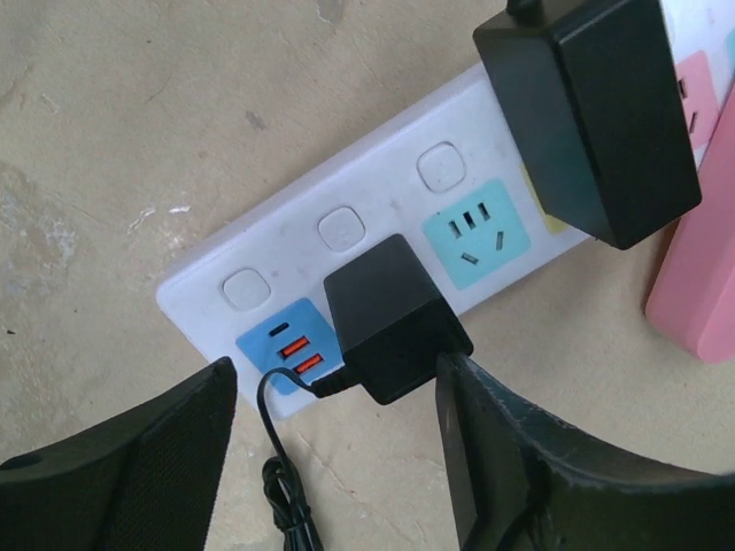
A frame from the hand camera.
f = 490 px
Kindly provide the distance between the spot at (600,392) and the larger black adapter located at (587,115). Answer in meters.
0.153 meters
What is the Euclidean distance between the white power strip located at (386,189) and the spot at (286,433)? Answer in meters.
0.134 meters
